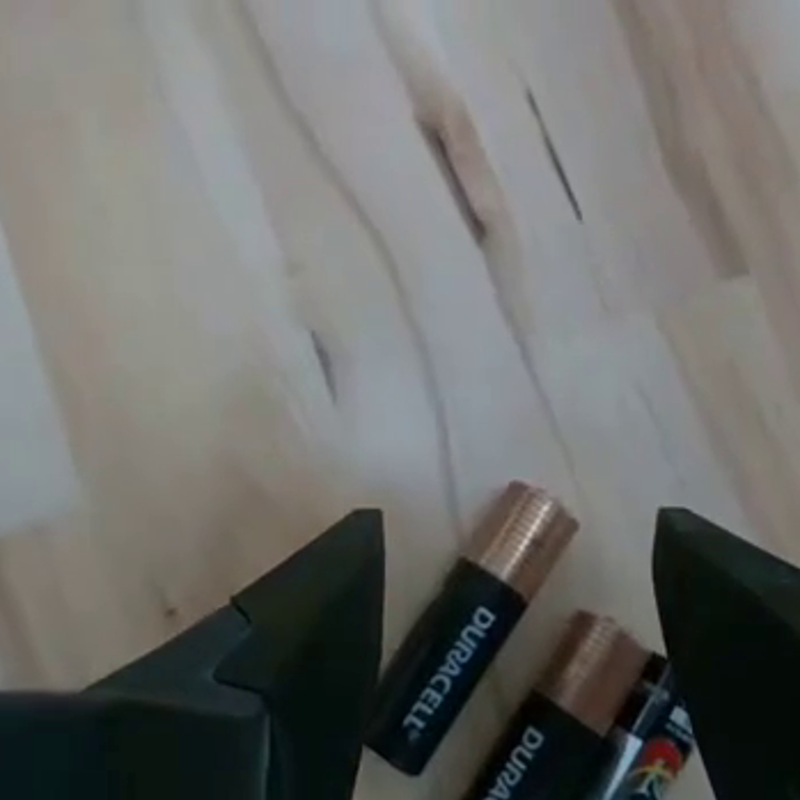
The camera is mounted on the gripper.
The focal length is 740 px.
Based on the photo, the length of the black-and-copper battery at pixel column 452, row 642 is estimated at 5 cm.
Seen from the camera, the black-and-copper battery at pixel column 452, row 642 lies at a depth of 12 cm.
